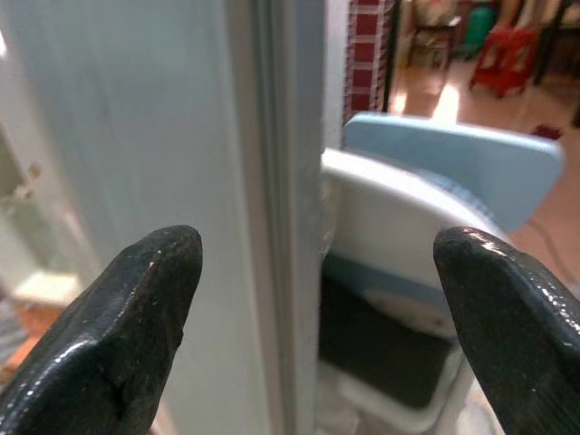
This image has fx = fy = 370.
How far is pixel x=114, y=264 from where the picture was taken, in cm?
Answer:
approximately 7.2cm
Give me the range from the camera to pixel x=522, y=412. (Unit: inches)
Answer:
approximately 2.6in
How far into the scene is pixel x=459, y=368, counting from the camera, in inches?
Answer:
approximately 19.7in
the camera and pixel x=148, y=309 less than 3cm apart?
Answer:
no
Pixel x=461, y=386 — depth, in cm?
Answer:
approximately 50.5cm
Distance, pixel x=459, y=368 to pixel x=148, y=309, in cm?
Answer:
approximately 54.0cm
